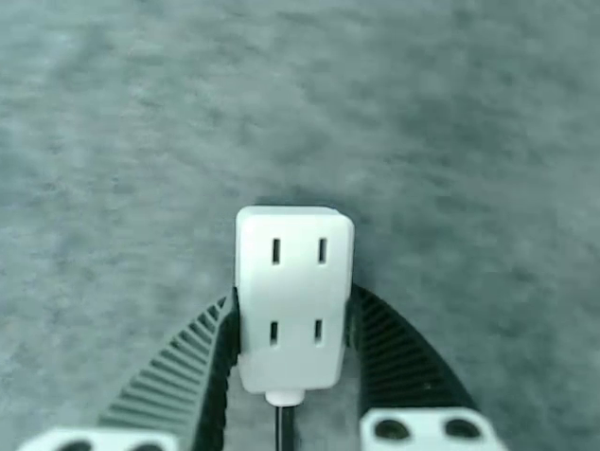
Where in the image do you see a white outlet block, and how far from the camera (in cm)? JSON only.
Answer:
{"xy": [293, 283], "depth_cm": 11.4}

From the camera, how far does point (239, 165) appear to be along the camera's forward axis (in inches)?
5.67

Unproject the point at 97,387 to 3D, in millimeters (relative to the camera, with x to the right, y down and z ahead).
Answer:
(-65, 52, 139)

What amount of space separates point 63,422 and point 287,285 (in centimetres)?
9.0

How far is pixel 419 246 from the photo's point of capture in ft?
0.49

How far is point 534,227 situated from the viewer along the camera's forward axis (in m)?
0.15

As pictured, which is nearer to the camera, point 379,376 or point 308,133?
point 379,376

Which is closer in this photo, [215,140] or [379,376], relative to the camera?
[379,376]

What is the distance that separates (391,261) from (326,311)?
0.04 m

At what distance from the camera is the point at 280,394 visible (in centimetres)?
12.1

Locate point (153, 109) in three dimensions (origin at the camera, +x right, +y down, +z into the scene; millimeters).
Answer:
(-48, -38, 140)

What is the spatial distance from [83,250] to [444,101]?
0.13 metres

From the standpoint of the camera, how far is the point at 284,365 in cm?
11.6

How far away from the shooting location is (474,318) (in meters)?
0.15

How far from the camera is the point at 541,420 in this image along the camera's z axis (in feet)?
0.51

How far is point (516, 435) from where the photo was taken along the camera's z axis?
0.503 feet

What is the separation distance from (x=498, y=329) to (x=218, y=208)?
0.11 metres
